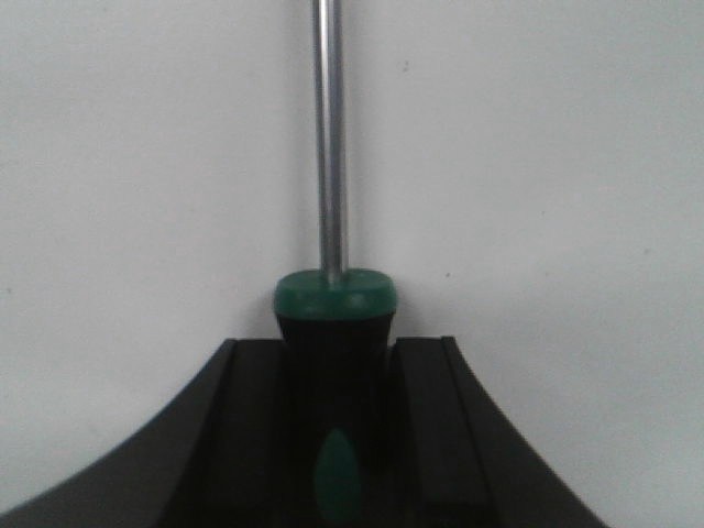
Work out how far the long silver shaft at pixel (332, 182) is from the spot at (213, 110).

Approximately 3 cm.

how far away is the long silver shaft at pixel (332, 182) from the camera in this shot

Approximately 11 cm.

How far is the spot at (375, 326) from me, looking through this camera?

Approximately 11 cm.

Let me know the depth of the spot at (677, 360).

Approximately 13 cm.

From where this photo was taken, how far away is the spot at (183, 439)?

Approximately 8 cm.

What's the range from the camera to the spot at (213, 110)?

Approximately 12 cm.

